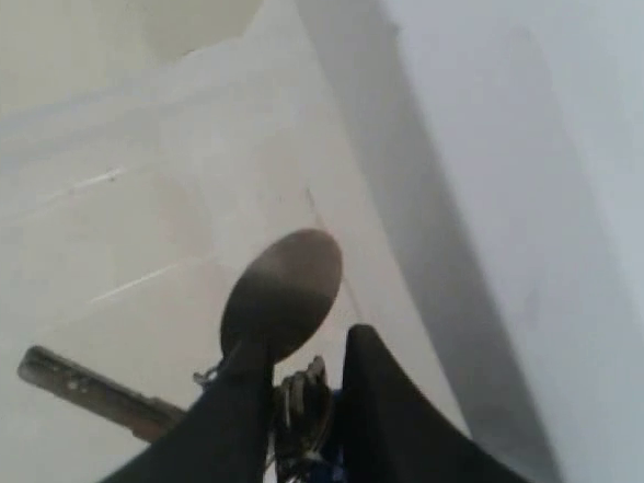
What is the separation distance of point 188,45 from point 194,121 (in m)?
0.040

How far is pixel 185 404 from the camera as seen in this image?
273 mm

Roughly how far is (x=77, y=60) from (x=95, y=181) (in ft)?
0.194

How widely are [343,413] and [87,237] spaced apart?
20.1cm

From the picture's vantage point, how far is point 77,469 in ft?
0.831

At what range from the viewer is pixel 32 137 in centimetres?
25.2

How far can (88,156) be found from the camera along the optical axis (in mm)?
260

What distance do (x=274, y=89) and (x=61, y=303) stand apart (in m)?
0.153

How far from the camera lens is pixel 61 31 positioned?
258 millimetres

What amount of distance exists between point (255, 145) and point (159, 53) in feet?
0.220

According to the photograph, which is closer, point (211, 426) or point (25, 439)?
point (211, 426)

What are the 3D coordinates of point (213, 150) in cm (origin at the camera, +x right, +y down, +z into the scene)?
(-5.7, -4.8, 28.2)

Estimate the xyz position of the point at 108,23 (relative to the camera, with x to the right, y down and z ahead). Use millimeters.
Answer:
(-106, -108, 266)

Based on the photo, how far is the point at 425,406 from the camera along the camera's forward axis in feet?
0.276

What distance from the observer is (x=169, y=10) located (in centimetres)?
27.6

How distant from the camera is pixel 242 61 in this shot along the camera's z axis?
0.949 feet

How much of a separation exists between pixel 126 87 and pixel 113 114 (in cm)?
1.6

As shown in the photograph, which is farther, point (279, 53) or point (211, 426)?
point (279, 53)

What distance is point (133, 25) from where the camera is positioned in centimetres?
27.0

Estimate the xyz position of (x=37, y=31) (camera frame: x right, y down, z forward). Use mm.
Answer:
(-135, -100, 253)

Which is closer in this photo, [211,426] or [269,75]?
[211,426]
